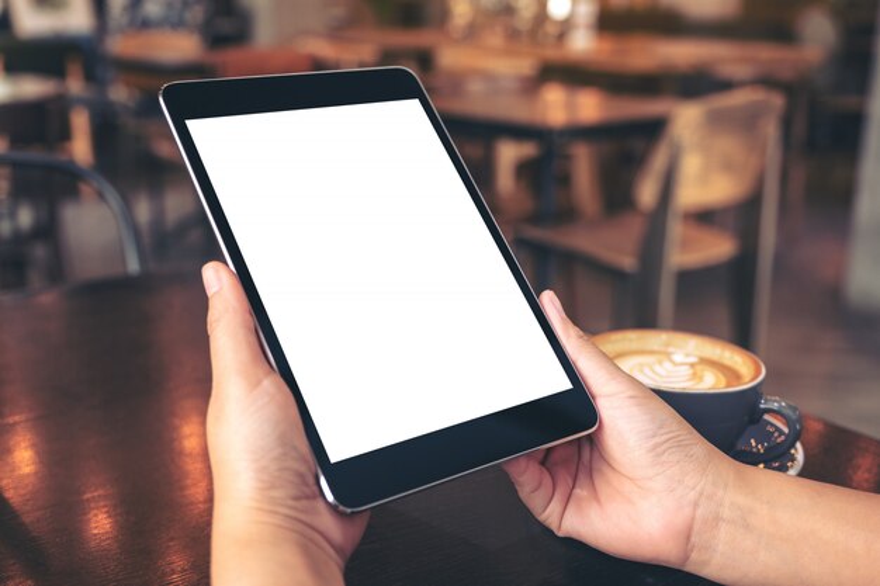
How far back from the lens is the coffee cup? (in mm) It's roughly 768mm from the lens.
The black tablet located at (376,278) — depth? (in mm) Somewhere near 703mm.
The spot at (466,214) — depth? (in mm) Maybe 757mm.
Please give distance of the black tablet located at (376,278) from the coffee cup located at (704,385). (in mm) 194mm
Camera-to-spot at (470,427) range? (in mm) 688mm, roughly.
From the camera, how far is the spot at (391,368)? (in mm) About 689mm.
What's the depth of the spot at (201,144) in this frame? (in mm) I'd say 690mm.
